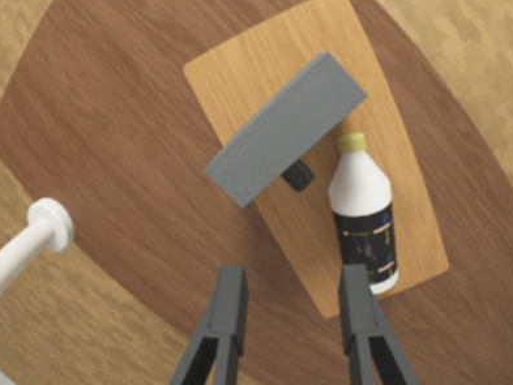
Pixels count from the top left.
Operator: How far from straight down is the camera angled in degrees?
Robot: 25 deg
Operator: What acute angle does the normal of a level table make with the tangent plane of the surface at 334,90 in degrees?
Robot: 90 deg
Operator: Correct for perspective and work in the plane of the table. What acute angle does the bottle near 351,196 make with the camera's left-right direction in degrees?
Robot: 75 deg
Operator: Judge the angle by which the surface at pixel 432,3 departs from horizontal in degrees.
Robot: 0 deg
